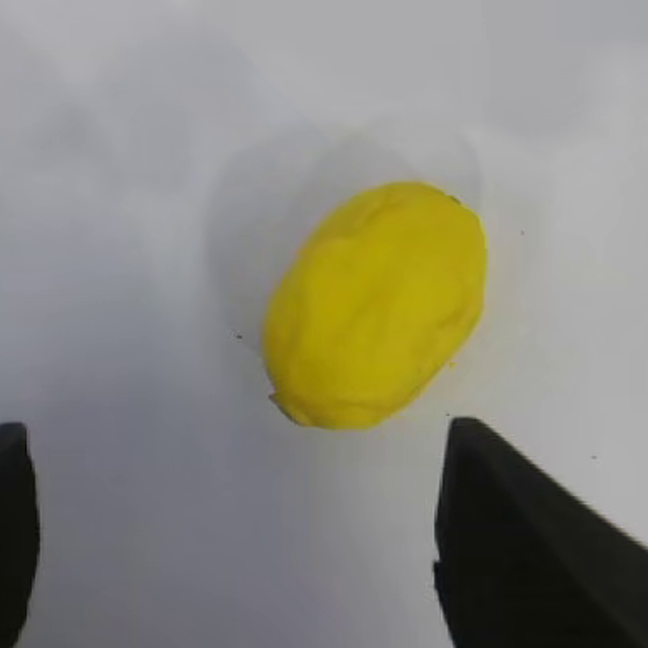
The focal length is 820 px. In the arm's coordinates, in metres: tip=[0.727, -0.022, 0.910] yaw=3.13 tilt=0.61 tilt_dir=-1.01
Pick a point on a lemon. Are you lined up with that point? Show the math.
Lemon: at (378, 304)
Where the gripper would land if lowered vertically: (349, 431)
Offset right in the picture ≈ 0.009 m
Offset up in the picture ≈ 0.031 m
Picture right, in the arm's axes = (cos(yaw), sin(yaw)) = (cos(3.13), sin(3.13)) = (-1.000, 0.012)
Picture up, in the arm's axes = (-sin(yaw), cos(yaw)) = (-0.012, -1.000)
Move = offset right × picture right + offset up × picture up = 0.009 × (-1.000, 0.012) + 0.031 × (-0.012, -1.000) = (-0.009, -0.031) m
New position = tip + move = (0.727, -0.022) + (-0.009, -0.031) = (0.718, -0.053) m
Distance to move = √((-0.009)² + (-0.031)²) = 0.032 m
Lined up (within 0.02 m)? 0.032 ≥ 0.02, so no
